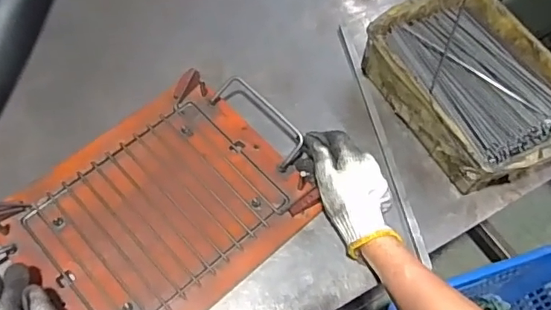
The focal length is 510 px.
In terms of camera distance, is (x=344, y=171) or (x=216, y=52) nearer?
(x=344, y=171)

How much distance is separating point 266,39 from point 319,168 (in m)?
0.240

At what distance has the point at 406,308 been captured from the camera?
0.484 metres

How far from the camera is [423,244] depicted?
578 millimetres

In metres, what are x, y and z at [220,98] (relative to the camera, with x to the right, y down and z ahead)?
(-0.070, -0.070, 0.650)

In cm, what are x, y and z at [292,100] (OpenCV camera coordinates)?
(2.1, -7.0, 67.0)

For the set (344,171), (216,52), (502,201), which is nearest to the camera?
(344,171)

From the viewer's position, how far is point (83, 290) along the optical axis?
52.7 cm

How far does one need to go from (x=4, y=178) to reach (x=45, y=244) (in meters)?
0.110

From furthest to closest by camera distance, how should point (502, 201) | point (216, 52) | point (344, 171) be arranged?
1. point (216, 52)
2. point (502, 201)
3. point (344, 171)

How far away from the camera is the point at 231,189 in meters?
0.590

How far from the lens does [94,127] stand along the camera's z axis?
650 mm

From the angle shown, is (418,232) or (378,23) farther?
(378,23)

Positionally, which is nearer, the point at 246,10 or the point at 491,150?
the point at 491,150

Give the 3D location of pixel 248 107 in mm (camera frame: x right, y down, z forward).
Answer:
(-35, -60, 663)

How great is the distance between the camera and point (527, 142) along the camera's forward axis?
2.012ft

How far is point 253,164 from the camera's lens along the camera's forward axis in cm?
61.3

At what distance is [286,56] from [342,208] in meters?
0.255

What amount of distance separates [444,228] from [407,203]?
50mm

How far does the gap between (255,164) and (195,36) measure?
0.219 m

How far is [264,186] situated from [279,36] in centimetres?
23.9

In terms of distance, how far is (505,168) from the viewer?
554 millimetres

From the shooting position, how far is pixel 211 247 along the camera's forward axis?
0.556 m
